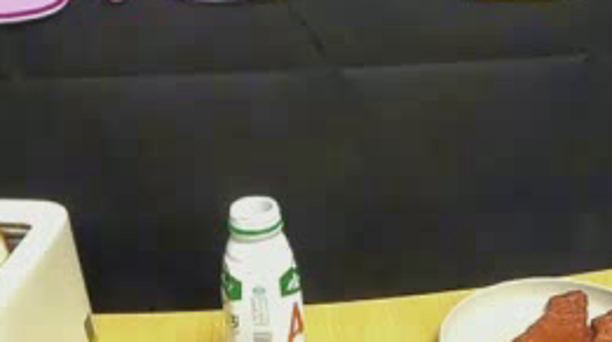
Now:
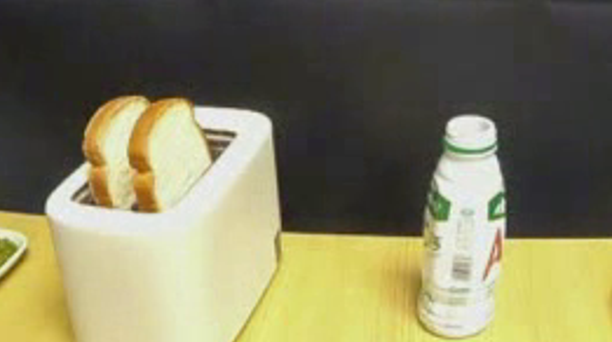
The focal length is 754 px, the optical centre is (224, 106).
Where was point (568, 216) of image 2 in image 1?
[380, 275]
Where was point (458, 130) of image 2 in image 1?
[241, 212]
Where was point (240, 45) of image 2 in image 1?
[40, 130]
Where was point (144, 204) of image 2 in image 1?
out of view
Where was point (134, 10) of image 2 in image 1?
out of view
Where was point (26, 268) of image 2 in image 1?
out of view
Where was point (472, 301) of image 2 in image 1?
out of view
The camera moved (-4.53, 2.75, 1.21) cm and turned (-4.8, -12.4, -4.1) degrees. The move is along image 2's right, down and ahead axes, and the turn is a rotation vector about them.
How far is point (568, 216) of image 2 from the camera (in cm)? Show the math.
Same point in image 1: (380, 275)
Lens distortion: too large to triangulate
Depth by eye ~ 82.1 cm
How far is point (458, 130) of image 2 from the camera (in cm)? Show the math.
Same point in image 1: (241, 212)
Lens distortion: too large to triangulate
Depth by eye ~ 54.6 cm
